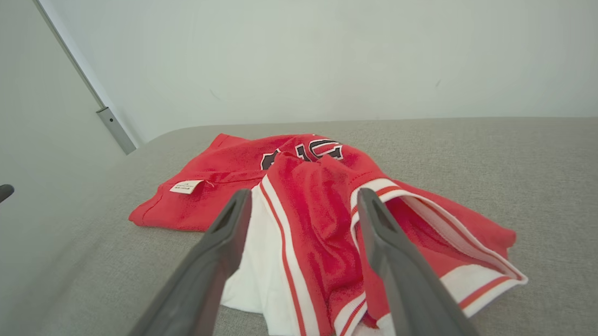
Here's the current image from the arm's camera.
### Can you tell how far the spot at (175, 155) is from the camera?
464 millimetres

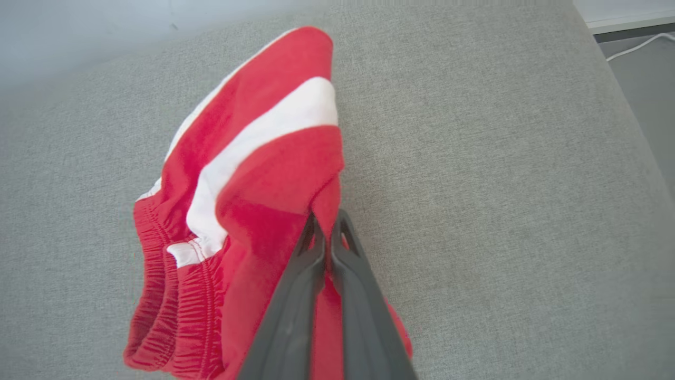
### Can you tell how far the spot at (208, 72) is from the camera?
242 millimetres

